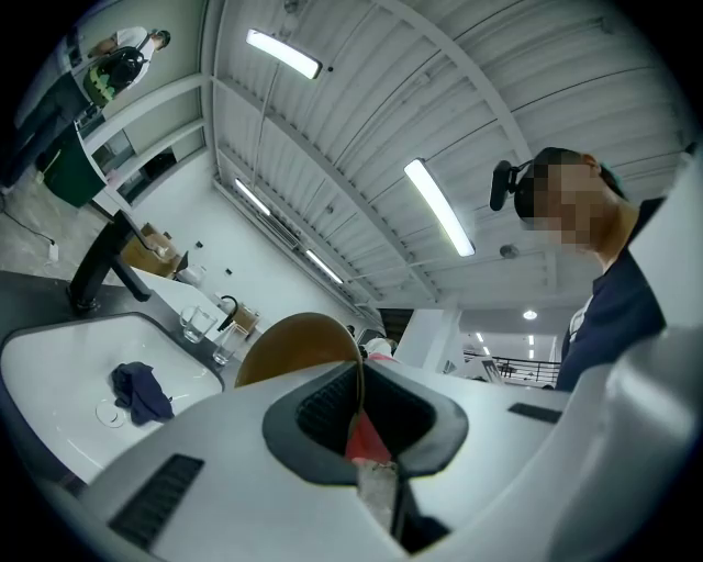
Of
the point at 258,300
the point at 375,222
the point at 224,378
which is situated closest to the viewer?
the point at 224,378

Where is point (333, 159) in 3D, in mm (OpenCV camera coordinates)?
(-283, -1679, 2013)

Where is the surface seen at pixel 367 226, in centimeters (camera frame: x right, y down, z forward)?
(23.4, -90.5, 273.9)

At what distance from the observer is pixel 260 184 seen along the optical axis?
10.234ft

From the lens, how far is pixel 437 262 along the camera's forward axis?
2508mm

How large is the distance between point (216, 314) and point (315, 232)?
2.695 meters

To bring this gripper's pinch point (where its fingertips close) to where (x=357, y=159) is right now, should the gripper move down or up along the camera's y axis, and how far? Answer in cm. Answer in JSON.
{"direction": "up", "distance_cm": 158.9}

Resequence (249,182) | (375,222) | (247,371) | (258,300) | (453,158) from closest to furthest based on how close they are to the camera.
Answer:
(247,371) < (453,158) < (375,222) < (249,182) < (258,300)

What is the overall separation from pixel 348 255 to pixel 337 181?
183.2cm

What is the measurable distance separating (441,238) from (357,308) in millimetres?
3542

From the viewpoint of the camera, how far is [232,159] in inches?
105.92

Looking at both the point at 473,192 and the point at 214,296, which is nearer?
the point at 473,192

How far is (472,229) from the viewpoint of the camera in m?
1.752

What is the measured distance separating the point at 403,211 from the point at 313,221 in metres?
2.051

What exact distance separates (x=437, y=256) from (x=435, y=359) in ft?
5.117

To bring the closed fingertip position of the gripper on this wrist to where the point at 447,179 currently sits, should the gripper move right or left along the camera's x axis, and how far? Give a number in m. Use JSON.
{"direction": "right", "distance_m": 1.003}

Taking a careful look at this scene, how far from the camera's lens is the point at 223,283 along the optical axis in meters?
3.690

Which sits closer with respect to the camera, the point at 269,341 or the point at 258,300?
the point at 269,341

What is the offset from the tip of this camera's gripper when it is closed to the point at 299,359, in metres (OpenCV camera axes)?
(-0.056, 0.018, 0.026)

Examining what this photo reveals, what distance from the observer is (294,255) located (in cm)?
455.3

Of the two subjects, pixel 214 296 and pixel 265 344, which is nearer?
pixel 265 344

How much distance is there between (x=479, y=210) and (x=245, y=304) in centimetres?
509.8

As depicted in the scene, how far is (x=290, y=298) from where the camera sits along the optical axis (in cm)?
454.1

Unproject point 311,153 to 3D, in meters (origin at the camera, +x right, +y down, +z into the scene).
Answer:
(-0.583, -1.755, 1.932)

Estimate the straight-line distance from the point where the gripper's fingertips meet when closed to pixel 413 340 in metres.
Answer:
3.326

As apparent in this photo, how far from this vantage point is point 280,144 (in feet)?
7.018

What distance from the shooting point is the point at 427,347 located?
2750mm
